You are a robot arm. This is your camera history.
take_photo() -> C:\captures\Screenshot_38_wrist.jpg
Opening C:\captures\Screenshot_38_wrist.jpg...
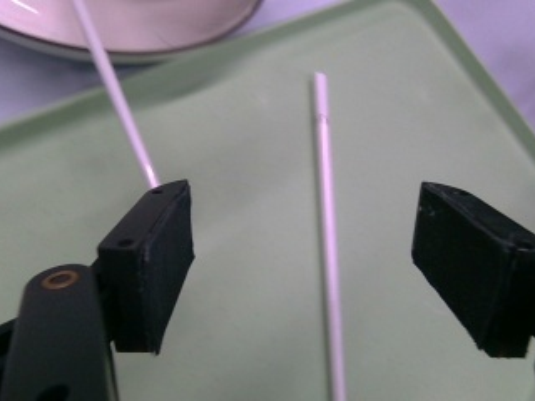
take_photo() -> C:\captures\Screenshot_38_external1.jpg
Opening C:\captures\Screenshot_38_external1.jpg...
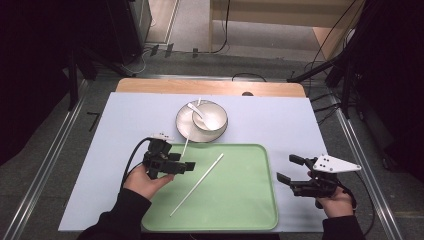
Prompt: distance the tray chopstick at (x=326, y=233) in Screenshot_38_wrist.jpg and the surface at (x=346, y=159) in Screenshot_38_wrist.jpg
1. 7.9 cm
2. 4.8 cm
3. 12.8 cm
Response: 2

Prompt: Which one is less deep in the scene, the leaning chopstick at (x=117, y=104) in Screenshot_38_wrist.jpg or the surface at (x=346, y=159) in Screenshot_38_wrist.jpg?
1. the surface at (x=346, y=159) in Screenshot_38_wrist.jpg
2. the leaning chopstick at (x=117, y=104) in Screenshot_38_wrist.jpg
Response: 2

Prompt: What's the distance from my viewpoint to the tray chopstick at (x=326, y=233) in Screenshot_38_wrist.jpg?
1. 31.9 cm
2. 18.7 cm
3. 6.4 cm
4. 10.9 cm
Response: 2

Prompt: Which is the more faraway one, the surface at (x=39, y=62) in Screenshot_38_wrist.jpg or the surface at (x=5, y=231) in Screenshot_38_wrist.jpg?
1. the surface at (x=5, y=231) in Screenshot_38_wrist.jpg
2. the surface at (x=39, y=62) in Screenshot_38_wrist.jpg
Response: 2

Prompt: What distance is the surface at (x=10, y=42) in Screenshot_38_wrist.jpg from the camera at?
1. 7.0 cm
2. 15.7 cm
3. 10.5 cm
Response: 2

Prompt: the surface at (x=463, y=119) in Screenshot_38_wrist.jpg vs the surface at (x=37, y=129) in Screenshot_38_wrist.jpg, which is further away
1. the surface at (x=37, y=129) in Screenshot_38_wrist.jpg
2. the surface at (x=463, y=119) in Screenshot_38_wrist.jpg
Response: 2

